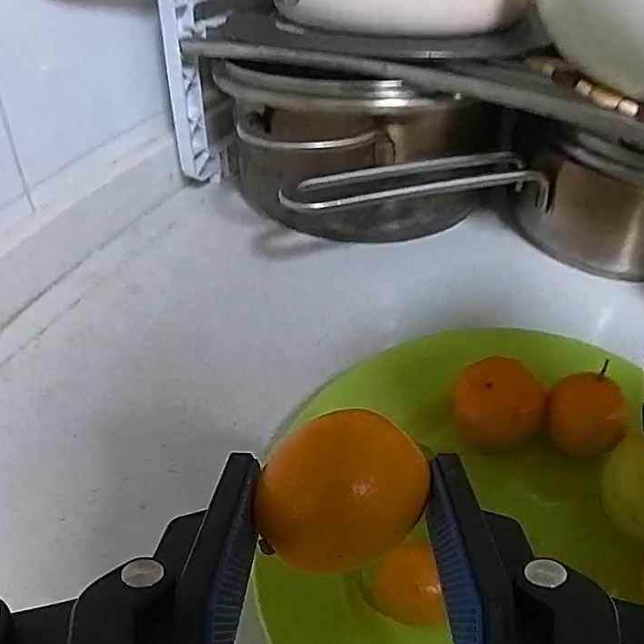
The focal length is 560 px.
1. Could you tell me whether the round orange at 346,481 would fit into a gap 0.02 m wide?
Nope.
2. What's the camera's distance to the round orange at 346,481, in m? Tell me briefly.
It's 0.10 m away.
